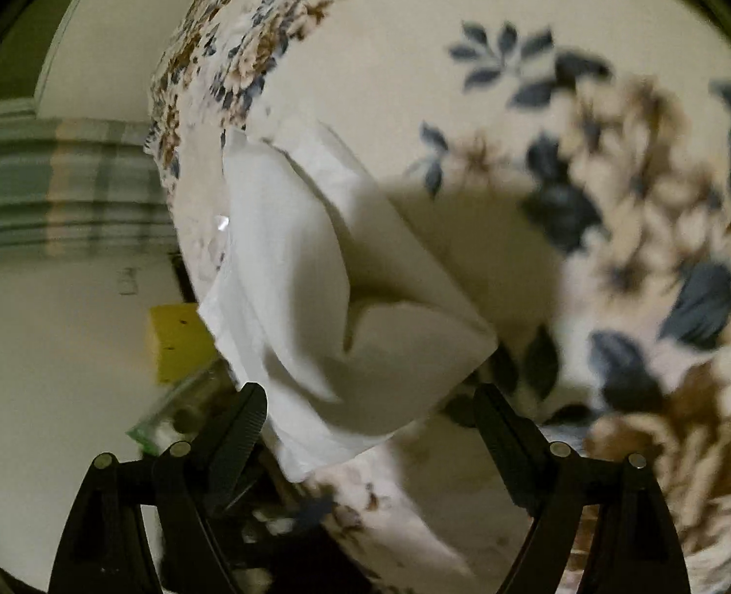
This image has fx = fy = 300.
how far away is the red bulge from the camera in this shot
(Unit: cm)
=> No red bulge in this image.
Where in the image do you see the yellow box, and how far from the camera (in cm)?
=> column 175, row 340, 93.7 cm
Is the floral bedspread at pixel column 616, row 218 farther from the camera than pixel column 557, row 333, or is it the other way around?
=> Pixel column 557, row 333.
